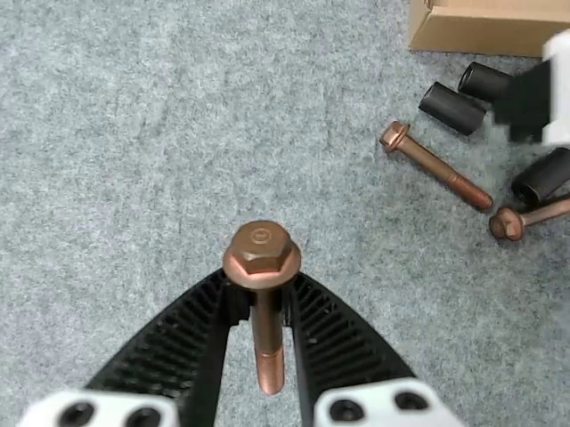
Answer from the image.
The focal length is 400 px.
Tell me: the copper bolt at pixel (261, 266) or pixel (525, 80), which is nearer the camera? Answer in JSON.
Answer:
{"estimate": "copper bolt at pixel (261, 266)"}
What's the distance to pixel (205, 253) from the camera position in centimeters? Answer in JSON.
Answer:
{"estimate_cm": 24.6}
From the camera's point of view, which is nearer: pixel (138, 355) or pixel (473, 288)? Answer in JSON.
Answer:
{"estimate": "pixel (138, 355)"}
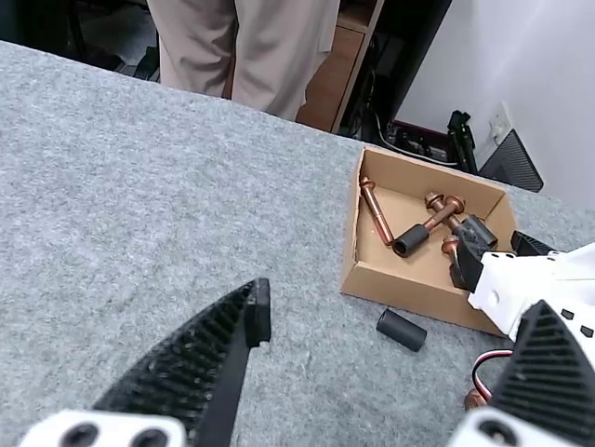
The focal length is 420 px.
Tell me: the box at pixel (409, 289) or pixel (526, 115), which is nearer the camera? Answer in JSON.
Answer:
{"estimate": "box at pixel (409, 289)"}
What's the distance to pixel (568, 237) from the camera position in centimeters? Answer in JSON.
Answer:
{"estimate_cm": 41.4}
From the camera's point of view, which is nearer: pixel (172, 430) or pixel (297, 362)? Answer in JSON.
Answer:
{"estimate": "pixel (172, 430)"}
